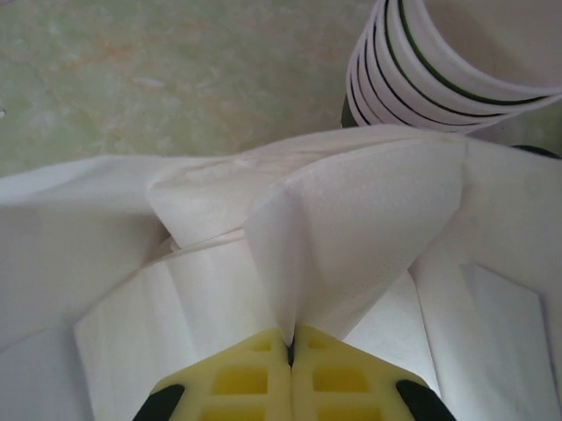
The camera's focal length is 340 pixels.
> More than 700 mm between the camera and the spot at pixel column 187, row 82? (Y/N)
N
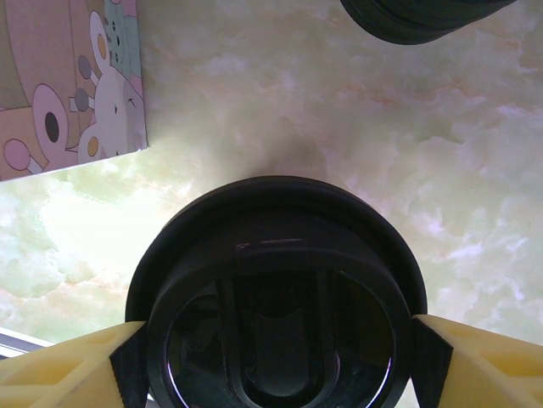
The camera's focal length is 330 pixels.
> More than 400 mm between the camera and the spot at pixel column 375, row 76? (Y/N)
N
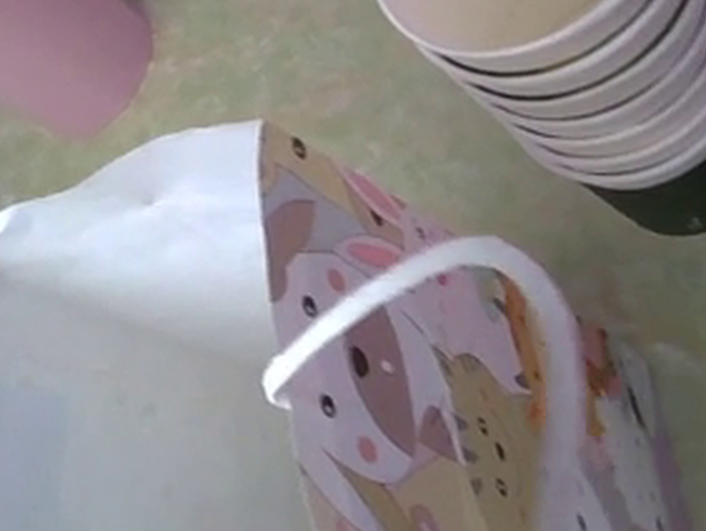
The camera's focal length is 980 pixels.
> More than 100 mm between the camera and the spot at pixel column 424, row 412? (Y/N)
Y
